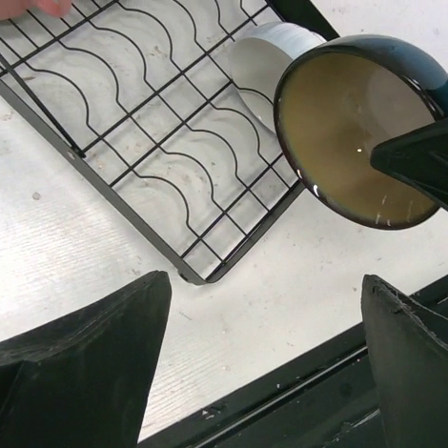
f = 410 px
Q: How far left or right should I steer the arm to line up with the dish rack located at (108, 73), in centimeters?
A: It comes to 16.5 centimeters to the left.
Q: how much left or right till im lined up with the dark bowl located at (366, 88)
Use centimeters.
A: 5.2 centimeters to the right to line up with the dark bowl located at (366, 88).
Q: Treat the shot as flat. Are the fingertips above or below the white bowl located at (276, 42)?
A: In the shot, the fingertips are below the white bowl located at (276, 42).
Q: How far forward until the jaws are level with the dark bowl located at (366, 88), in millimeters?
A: 126 millimeters along the approach axis.
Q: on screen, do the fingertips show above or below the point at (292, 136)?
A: In the picture, the fingertips are below the point at (292, 136).
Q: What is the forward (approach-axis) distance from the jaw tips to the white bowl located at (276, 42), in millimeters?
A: 259 millimeters more.
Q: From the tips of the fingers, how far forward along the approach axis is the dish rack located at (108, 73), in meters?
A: Roughly 0.291 meters.
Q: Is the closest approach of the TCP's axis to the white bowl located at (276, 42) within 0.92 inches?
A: nope
